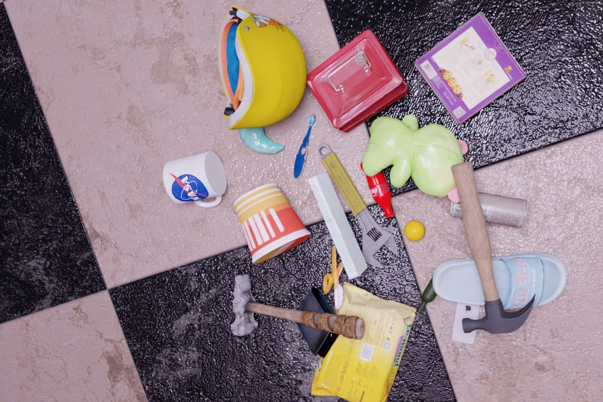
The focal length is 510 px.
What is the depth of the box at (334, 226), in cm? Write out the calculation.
Endpoints: (317, 175), (359, 275)
Real size ≈ 20.5 cm
Apparent size = √((359 - 317)² + (275 - 175)²) = 108 px
Distance from the camera = focal length · real size / apparent size = 510 · 20.5 / 108 = 96.8 cm
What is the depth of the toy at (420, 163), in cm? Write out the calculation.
Endpoints: (369, 138), (463, 162)
Real size ≈ 17.6 cm
Apparent size = √((463 - 369)² + (162 - 138)²) = 97 px
Distance from the camera = focal length · real size / apparent size = 510 · 17.6 / 97 = 92.5 cm
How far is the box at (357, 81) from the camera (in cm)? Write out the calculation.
Endpoints: (320, 105), (391, 59)
Real size ≈ 15.9 cm
Apparent size = √((391 - 320)² + (105 - 59)²) = 85 px
Distance from the camera = focal length · real size / apparent size = 510 · 15.9 / 85 = 95.4 cm
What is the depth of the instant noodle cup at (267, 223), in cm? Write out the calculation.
Endpoints: (252, 189), (284, 252)
Real size ≈ 13.7 cm
Apparent size = √((284 - 252)² + (252 - 189)²) = 71 px
Distance from the camera = focal length · real size / apparent size = 510 · 13.7 / 71 = 98.4 cm
